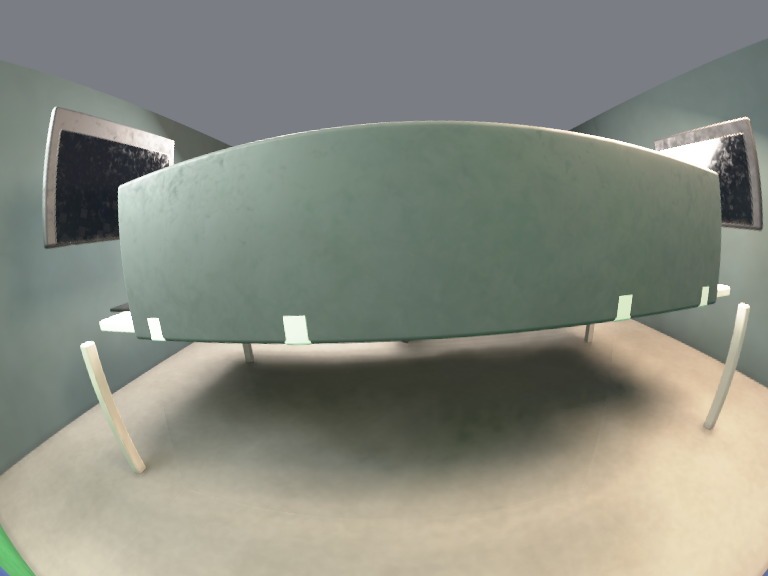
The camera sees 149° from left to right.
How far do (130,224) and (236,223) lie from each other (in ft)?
1.285

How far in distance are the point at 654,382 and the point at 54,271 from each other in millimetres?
4031

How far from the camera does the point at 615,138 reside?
2.309 metres

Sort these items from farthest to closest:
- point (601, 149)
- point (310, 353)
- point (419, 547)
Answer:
1. point (310, 353)
2. point (419, 547)
3. point (601, 149)

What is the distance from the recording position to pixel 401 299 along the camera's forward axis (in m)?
0.619

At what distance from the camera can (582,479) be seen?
82.3 cm

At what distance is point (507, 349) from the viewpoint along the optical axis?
86.74 inches

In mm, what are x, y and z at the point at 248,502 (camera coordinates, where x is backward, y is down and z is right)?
(-864, 847, -535)

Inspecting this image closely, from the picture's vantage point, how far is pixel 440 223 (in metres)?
0.585

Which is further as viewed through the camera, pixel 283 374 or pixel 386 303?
pixel 283 374

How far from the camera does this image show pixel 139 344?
1893 millimetres

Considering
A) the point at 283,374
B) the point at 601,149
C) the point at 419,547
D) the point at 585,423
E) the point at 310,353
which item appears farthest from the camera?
the point at 310,353

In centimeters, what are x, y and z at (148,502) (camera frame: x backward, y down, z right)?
(-71.8, 90.3, -99.2)

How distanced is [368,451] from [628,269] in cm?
124.0

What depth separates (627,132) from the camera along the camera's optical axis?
2083 millimetres

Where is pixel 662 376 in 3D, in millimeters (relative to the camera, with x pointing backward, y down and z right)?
(-1320, 609, 1917)

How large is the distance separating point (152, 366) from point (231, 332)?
2.268 meters

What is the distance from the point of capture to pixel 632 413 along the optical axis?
3.618 feet

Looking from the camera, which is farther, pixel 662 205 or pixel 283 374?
pixel 283 374

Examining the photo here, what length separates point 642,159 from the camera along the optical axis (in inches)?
20.49

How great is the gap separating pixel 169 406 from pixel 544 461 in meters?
2.166

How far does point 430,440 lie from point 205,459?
110.3 centimetres

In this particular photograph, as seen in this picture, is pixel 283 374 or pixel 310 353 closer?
pixel 283 374
